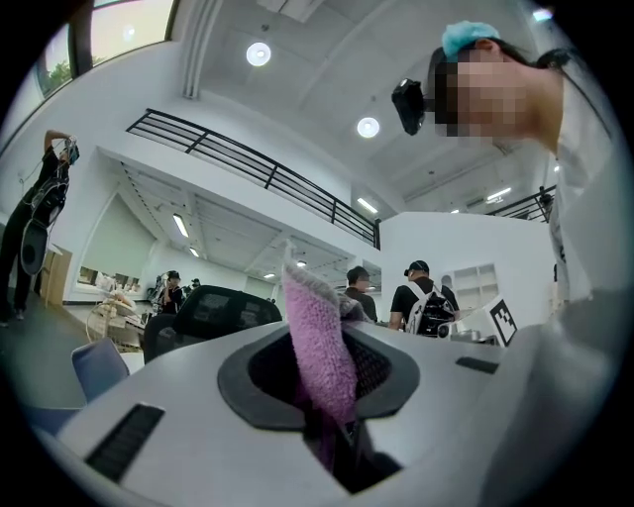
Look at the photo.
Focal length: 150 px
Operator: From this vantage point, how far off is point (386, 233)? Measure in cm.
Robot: approx. 327.3 centimetres
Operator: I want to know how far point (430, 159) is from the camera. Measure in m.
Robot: approx. 3.319 metres
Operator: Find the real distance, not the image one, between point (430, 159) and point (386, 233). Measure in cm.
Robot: approx. 277.0 centimetres
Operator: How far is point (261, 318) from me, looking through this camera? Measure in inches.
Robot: approx. 17.0 inches
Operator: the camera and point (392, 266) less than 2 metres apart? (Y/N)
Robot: N
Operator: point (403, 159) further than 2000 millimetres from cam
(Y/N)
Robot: Y
